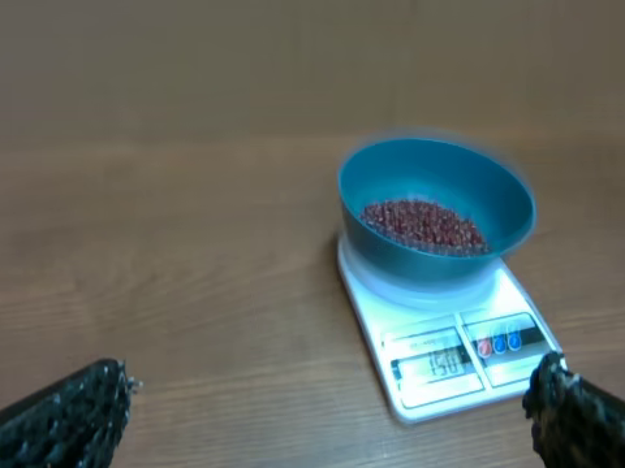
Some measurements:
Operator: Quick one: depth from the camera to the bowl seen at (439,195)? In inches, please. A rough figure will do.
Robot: about 17 in
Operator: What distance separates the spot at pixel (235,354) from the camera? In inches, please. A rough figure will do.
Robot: about 14 in
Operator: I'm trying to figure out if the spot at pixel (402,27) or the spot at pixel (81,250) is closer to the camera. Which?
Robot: the spot at pixel (81,250)
